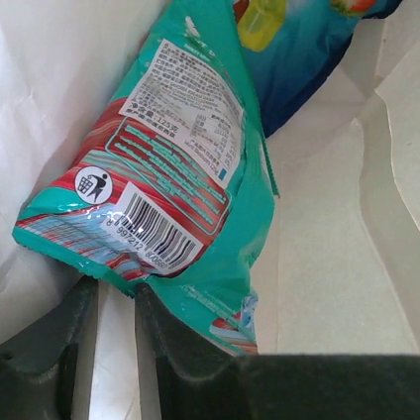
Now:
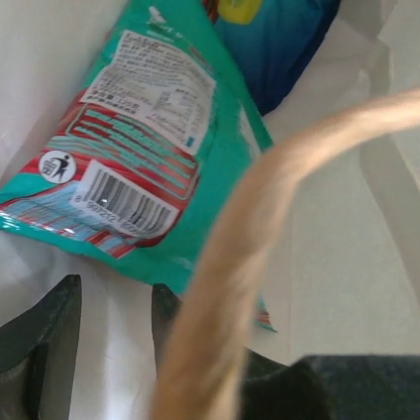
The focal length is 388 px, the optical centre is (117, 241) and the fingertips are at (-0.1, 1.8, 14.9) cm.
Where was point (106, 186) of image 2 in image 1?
[139, 212]
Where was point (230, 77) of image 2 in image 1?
[250, 106]
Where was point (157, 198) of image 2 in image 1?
[185, 230]
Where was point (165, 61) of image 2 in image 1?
[202, 82]
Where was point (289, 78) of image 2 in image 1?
[286, 111]
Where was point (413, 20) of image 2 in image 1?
[414, 80]
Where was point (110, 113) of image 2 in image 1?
[150, 132]
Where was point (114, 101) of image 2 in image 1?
[153, 119]
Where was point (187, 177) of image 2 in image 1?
[217, 212]
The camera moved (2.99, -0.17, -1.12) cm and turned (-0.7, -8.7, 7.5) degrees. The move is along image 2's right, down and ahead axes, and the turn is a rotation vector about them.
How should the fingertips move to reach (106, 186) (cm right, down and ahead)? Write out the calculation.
Same point in image 1: (139, 212)
Lens distortion: small
Corrected for the turn = (139, 212) rotated by (0.7, 8.7, -7.5) degrees = (195, 200)
Shift in x = 195 - 106 = 89 px
Pixels from centre = 195 - 117 = 78 px
Depth = (focal length * move right - pixels from centre * move ahead) / shift = (388 * 2.99 - 78 * (-1.12)) / 89 = (1160.12 - (-87.36)) / 89 = 1247.48 / 89 = 14.0 cm
Right of the camera = (x - centre x) * depth / focal length = (106 - 117) * 14.0 / 388 = -0.4 cm
Down from the camera = (y - centre y) * depth / focal length = (186 - 241) * 14.0 / 388 = -2.0 cm
Offset = (right, down, depth) - fingertips = (-0.4, -2.0, 14.0) - (-0.1, 1.8, 14.9) = (-0.3, -3.8, -0.9) cm
Between the fingers? no
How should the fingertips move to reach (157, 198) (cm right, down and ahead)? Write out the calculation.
Same point in image 1: (185, 230)
Lens distortion: small
Corrected for the turn = (185, 230) rotated by (0.7, 8.7, -7.5) degrees = (245, 212)
Shift in x = 245 - 157 = 88 px
Pixels from centre = 245 - 117 = 128 px
Depth = (focal length * move right - pixels from centre * move ahead) / shift = (388 * 2.99 - 128 * (-1.12)) / 88 = (1160.12 - (-143.36)) / 88 = 1303.48 / 88 = 14.8 cm
Right of the camera = (x - centre x) * depth / focal length = (157 - 117) * 14.8 / 388 = 1.5 cm
Down from the camera = (y - centre y) * depth / focal length = (198 - 241) * 14.8 / 388 = -1.6 cm
Offset = (right, down, depth) - fingertips = (1.5, -1.6, 14.8) - (-0.1, 1.8, 14.9) = (1.6, -3.4, -0.1) cm
Between the fingers? no
